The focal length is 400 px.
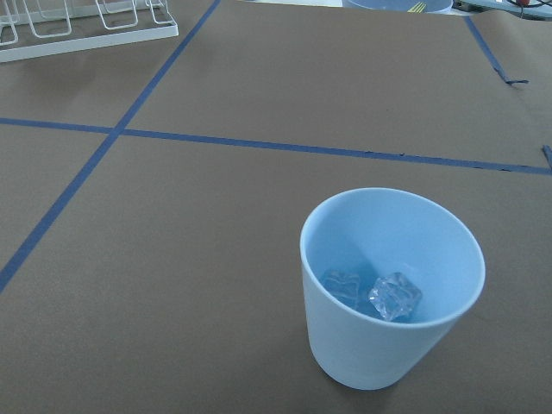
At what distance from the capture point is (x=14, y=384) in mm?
212

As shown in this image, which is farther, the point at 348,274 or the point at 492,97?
the point at 492,97

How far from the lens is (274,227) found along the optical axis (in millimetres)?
297

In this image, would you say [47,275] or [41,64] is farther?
[41,64]

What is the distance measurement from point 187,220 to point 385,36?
0.427m

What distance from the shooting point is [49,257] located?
27.4 centimetres

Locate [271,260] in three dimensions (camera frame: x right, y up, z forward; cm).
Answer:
(-0.4, -3.5, 27.4)

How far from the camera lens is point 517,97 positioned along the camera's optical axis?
447 millimetres

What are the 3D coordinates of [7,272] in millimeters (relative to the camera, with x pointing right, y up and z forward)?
(-178, -42, 264)

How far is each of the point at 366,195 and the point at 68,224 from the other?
222 mm

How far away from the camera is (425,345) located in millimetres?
162

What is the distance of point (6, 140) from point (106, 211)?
15.4cm

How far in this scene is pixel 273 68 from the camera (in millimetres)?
489

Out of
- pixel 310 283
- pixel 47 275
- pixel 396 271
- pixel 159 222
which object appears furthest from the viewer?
pixel 159 222

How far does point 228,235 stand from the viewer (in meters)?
0.291

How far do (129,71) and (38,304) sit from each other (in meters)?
0.321

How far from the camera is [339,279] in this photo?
0.220m

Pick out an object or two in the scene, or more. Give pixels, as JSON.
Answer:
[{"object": "clear ice cubes", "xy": [396, 296]}]
